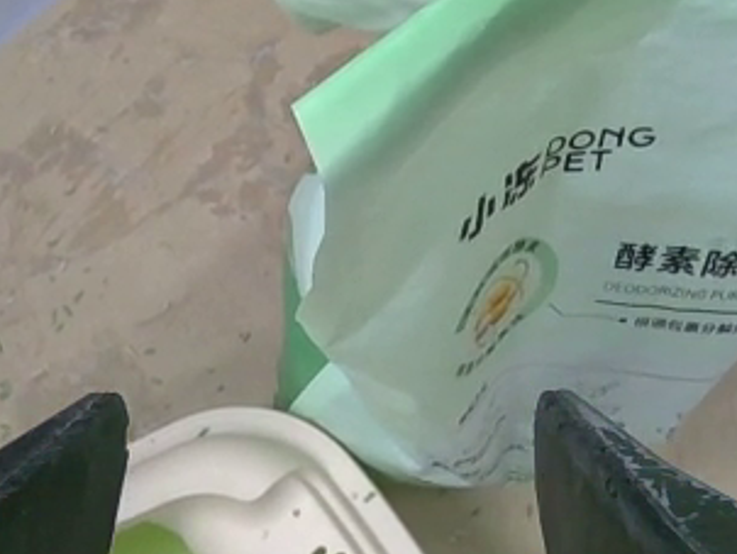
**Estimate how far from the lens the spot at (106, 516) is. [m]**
0.136

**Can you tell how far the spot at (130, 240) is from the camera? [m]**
0.538

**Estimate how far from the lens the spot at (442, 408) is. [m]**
0.306

